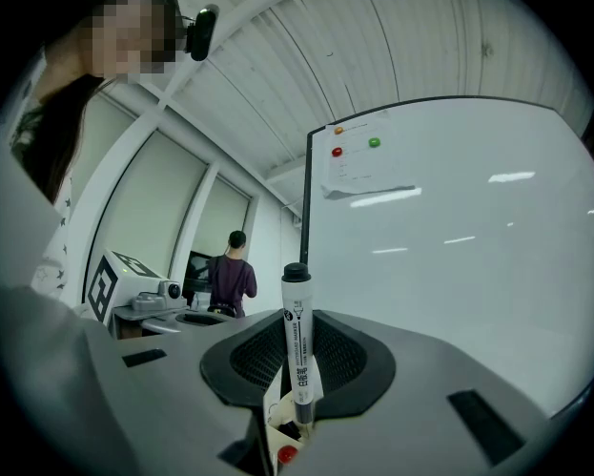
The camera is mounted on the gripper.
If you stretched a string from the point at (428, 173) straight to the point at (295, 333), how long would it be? About 0.341 metres.
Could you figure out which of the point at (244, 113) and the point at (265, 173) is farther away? The point at (265, 173).
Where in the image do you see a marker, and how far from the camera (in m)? (297, 344), 0.083 metres
